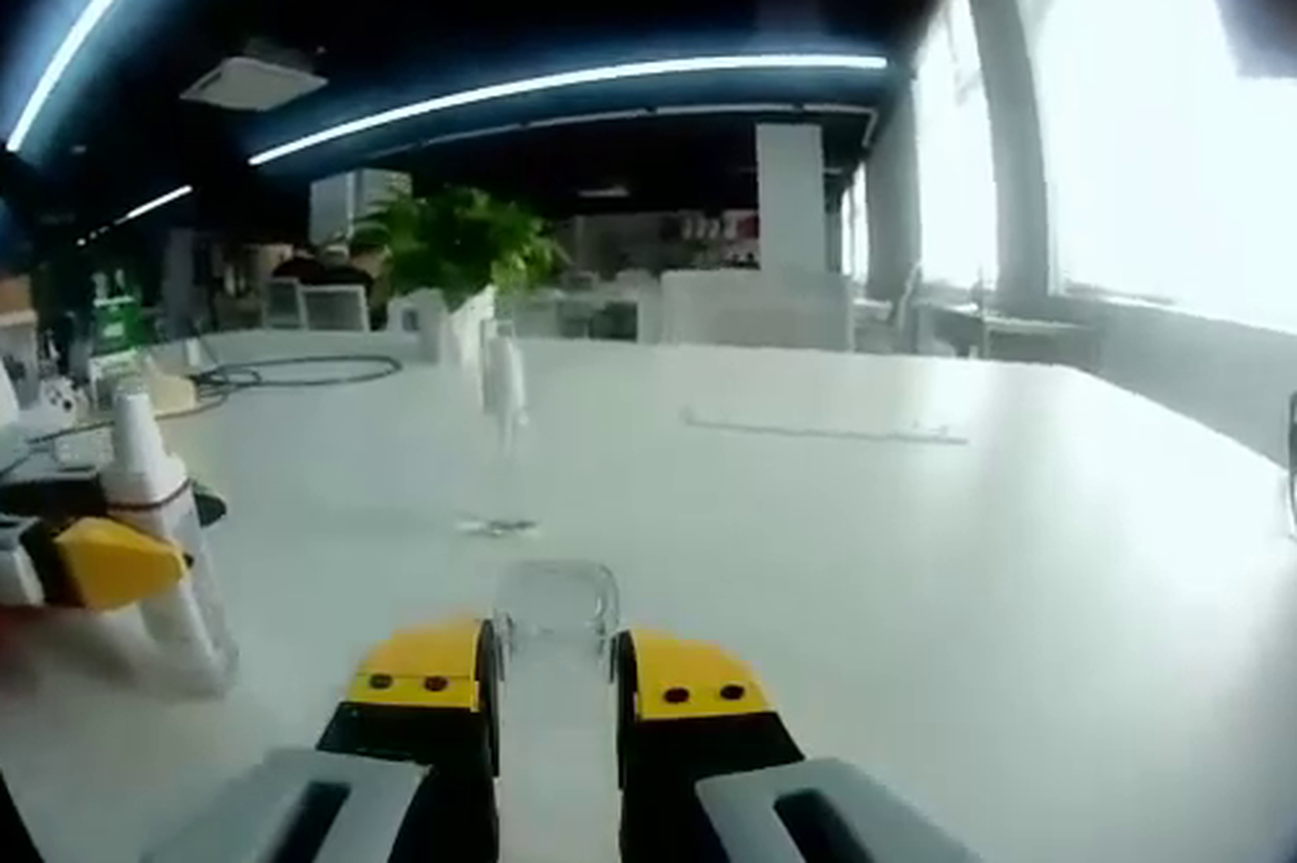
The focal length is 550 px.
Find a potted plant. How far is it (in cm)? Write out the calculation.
Location: (450, 240)
Opposite edges: (402, 295), (531, 211)
Apparent size = √((531 - 402)² + (295 - 211)²) = 154 px
Real size ≈ 26.4 cm
Distance = focal length × real size / apparent size = 550 × 26.4 / 154 = 94.3 cm
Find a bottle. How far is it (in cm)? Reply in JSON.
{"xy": [154, 518], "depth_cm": 13.4}
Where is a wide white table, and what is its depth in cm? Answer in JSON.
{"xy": [970, 583], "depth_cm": 21.2}
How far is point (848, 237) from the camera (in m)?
4.902
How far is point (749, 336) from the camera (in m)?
1.227
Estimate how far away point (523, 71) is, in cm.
371.9
